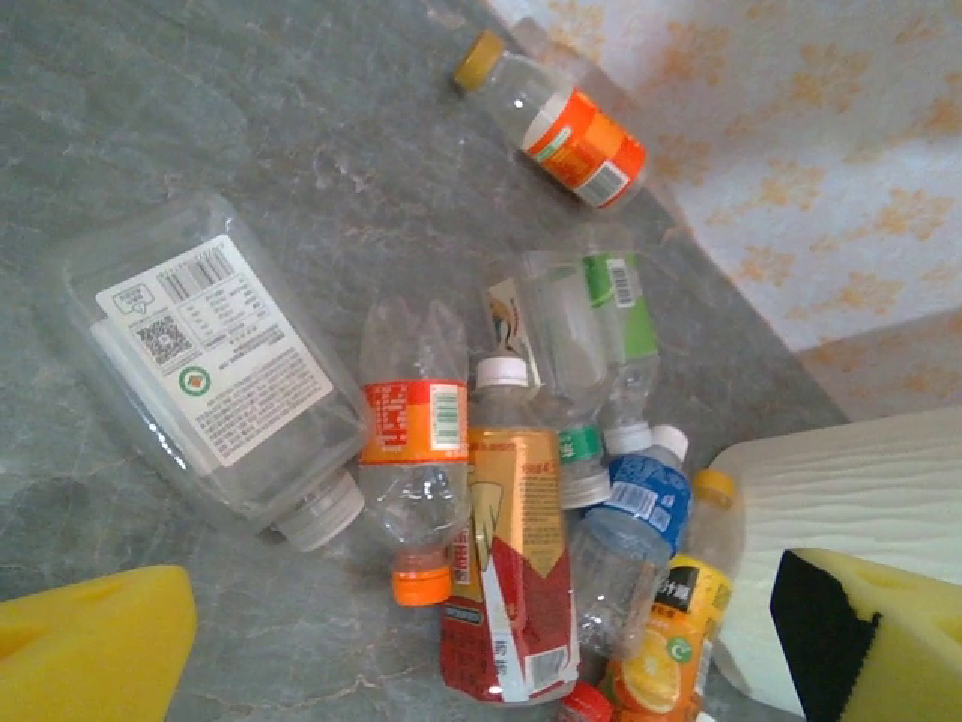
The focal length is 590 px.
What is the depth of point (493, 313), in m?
0.385
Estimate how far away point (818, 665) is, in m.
0.078
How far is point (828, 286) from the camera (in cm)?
56.5
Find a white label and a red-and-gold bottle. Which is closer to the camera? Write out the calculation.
White label: pixel (211, 361), depth ~ 24.7 cm
Red-and-gold bottle: pixel (511, 587), depth ~ 29.8 cm
Compare the depths: 24.7 < 29.8
Closer to the camera: white label
